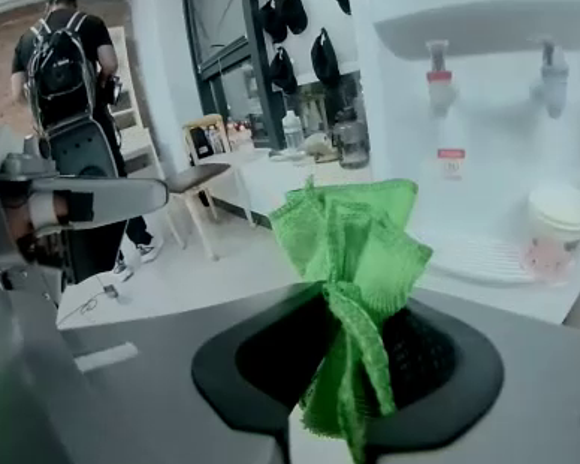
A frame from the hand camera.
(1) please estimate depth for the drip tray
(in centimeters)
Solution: ~22 centimetres.
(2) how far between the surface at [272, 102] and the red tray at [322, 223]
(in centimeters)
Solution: This image doesn't seem to have a red tray in it.
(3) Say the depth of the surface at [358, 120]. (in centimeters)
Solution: ~69 centimetres.
